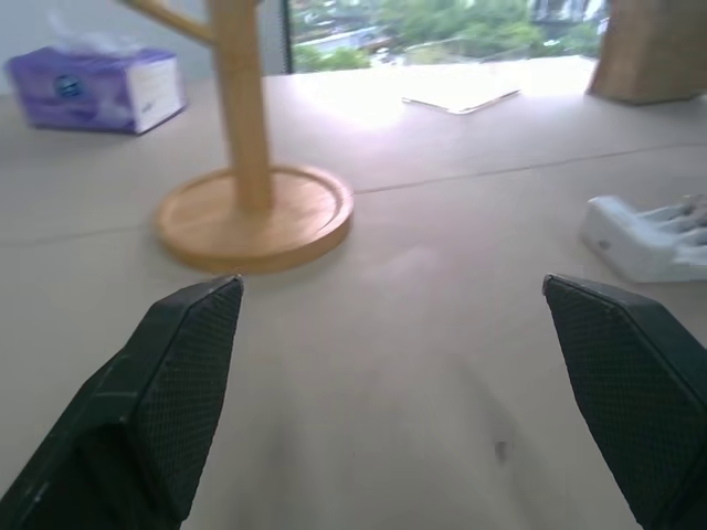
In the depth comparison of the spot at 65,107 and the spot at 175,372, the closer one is the spot at 175,372.
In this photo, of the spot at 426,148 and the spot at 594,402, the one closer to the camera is the spot at 594,402.
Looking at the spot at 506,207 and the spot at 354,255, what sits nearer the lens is the spot at 354,255.
